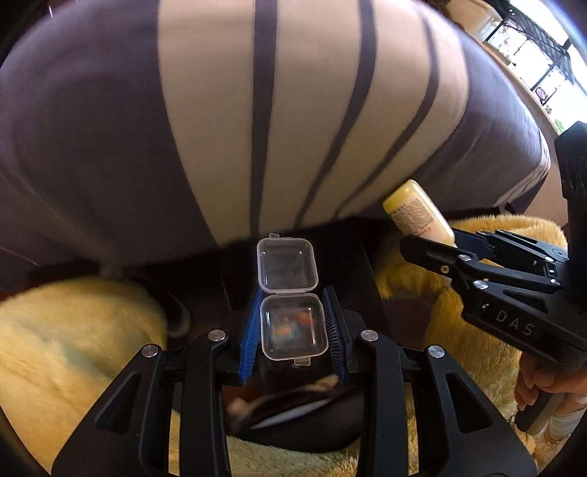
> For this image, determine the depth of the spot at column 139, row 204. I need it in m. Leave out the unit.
0.136
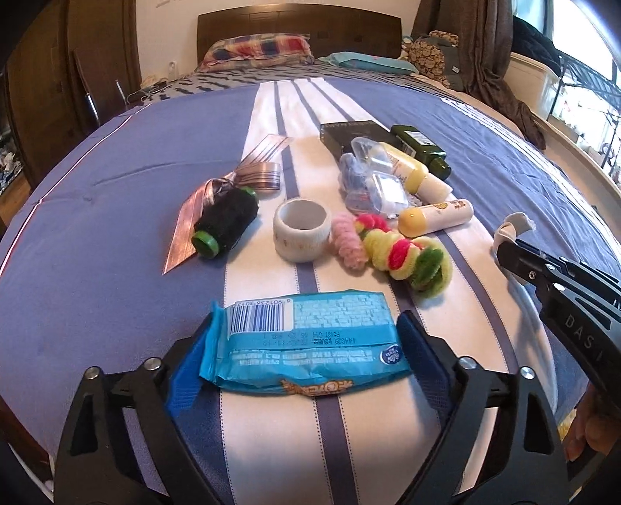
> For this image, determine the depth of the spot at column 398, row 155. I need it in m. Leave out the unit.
0.188
